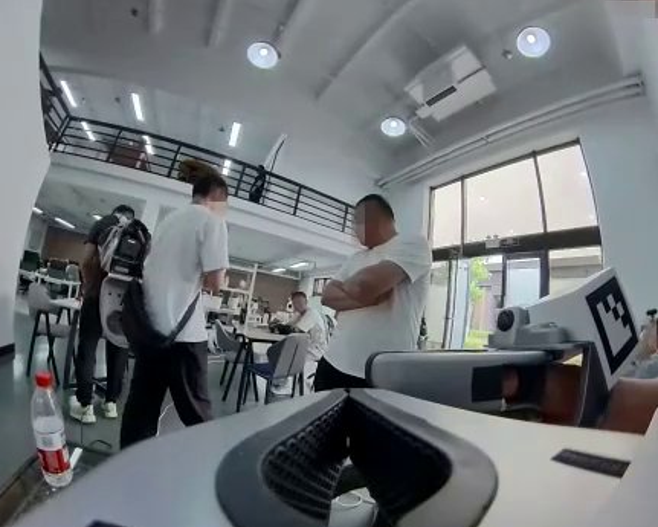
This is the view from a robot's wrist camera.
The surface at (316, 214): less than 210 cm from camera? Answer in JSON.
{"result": false}
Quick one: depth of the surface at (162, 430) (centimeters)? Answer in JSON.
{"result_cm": 118}
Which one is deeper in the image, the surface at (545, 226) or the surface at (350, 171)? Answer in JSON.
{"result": "surface at (350, 171)"}
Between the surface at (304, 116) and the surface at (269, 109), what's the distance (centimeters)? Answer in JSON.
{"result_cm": 78}
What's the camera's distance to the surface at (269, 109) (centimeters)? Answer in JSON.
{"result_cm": 445}
